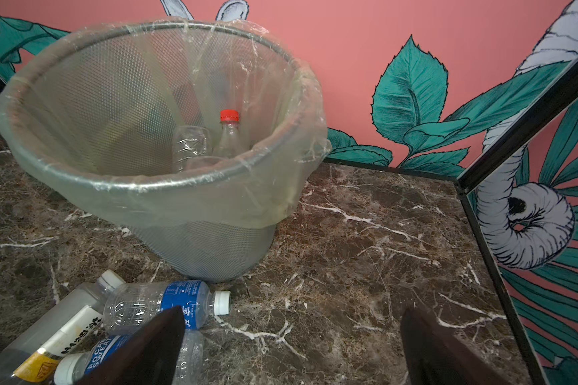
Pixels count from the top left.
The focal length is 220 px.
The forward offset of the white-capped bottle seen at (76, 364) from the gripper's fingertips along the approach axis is 96 mm.
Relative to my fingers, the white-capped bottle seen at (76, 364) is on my left.
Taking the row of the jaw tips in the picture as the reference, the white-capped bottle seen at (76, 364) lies below it.
